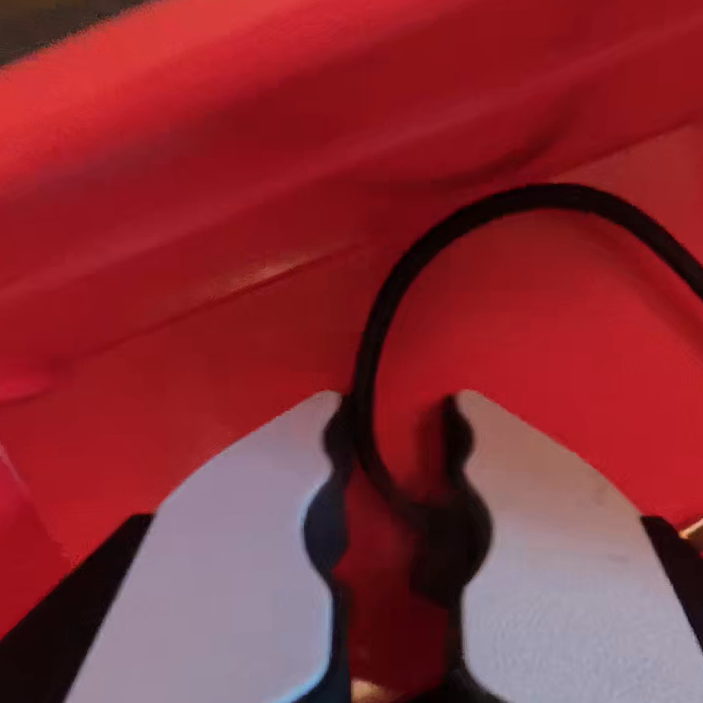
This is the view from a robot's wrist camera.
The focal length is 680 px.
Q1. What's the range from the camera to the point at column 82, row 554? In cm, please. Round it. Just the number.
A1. 16

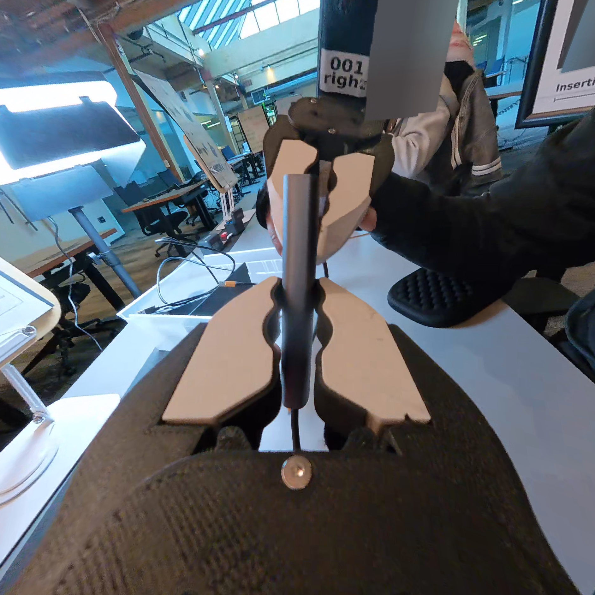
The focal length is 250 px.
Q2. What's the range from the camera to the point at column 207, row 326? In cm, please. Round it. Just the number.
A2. 9

